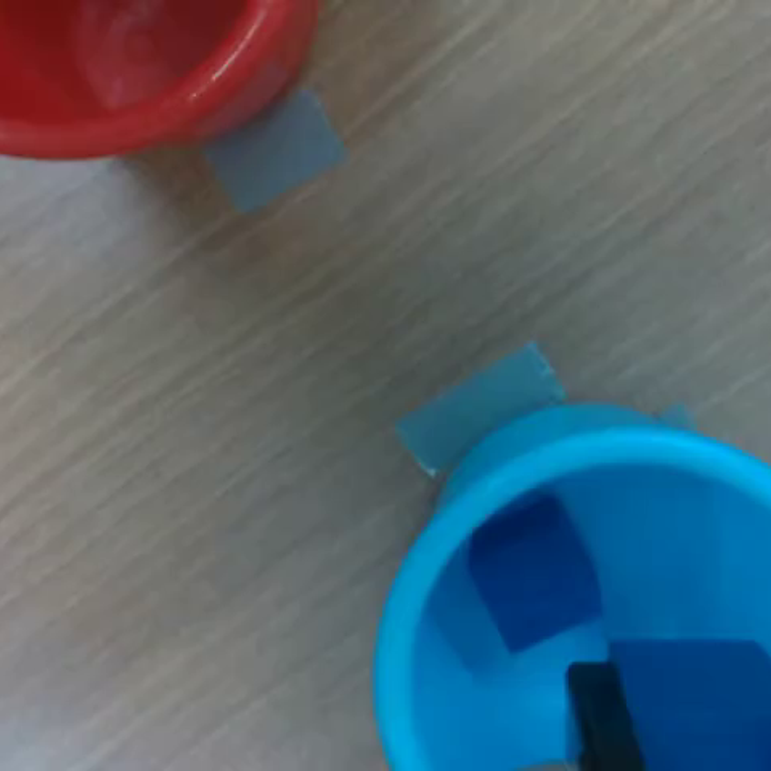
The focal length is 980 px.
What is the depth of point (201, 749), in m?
0.273
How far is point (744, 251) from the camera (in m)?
0.257
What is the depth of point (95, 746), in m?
0.272
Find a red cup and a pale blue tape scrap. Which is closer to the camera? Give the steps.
Red cup: pixel (89, 79), depth ≈ 23.5 cm
Pale blue tape scrap: pixel (521, 384), depth ≈ 26.0 cm
Compare the depths: 23.5 < 26.0
Closer to the camera: red cup
